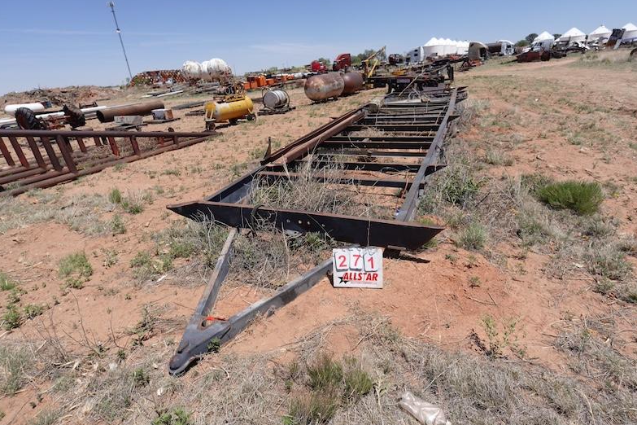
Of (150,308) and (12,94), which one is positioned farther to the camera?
(12,94)

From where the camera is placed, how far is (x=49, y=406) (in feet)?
5.95

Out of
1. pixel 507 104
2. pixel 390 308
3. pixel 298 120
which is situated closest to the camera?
pixel 390 308

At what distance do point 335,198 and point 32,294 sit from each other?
2.95m

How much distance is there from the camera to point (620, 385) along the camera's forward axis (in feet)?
5.37

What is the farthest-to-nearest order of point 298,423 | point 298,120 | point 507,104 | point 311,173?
point 298,120
point 507,104
point 311,173
point 298,423

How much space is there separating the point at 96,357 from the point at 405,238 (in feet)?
7.33

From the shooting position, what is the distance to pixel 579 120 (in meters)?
7.48

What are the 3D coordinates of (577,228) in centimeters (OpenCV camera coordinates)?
(258, 16, 324)

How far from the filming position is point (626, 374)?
5.49ft

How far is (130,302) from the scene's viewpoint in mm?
2681

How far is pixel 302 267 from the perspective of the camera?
9.48ft

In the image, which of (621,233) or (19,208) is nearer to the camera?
(621,233)

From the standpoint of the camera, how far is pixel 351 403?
5.52ft

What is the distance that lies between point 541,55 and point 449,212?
3693 centimetres

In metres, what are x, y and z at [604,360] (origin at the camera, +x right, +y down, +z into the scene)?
(1.55, 0.80, 1.77)

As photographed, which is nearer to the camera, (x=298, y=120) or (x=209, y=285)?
(x=209, y=285)

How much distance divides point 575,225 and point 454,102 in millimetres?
4846

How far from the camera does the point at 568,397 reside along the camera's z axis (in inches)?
62.5

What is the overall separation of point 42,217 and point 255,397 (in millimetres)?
4654

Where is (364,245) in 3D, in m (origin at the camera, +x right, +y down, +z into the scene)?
(0.37, 0.27, 2.67)

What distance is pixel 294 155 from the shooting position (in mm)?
4291

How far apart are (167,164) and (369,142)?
4858 mm
